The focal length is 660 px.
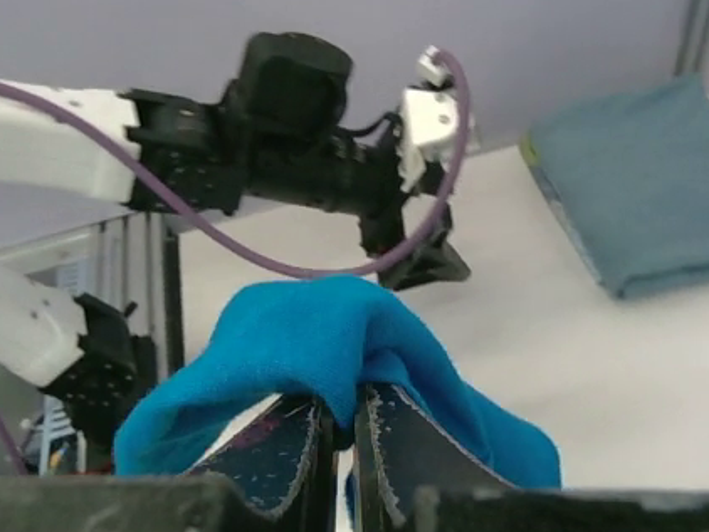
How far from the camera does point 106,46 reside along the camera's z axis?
0.695 metres

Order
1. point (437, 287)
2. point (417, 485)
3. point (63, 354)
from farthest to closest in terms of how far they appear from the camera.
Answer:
point (437, 287), point (63, 354), point (417, 485)

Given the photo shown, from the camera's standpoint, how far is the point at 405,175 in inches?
18.91

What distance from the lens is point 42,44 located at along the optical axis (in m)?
0.678

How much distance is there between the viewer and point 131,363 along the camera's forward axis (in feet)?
1.842

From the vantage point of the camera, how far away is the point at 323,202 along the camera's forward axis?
0.496m

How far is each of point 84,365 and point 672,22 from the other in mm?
793

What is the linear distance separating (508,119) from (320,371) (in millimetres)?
827

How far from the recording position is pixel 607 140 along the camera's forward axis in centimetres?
73.8

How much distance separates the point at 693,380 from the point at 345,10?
0.516 m

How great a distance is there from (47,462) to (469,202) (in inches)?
20.68

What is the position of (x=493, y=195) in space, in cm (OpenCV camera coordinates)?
(16.4, -8.3, 77.7)

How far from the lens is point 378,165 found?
0.494 metres

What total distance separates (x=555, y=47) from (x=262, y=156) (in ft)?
1.698

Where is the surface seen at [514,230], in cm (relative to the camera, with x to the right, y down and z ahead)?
(18.0, -3.9, 73.5)

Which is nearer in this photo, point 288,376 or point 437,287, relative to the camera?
point 288,376

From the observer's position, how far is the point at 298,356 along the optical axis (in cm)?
11.4

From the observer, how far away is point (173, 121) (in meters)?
0.434

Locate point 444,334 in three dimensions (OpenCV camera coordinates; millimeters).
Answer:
(90, 69, 659)

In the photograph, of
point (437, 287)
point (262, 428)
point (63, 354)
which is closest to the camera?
point (262, 428)

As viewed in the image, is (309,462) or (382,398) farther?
(382,398)

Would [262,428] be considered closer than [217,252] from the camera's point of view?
Yes

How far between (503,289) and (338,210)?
25.1 centimetres
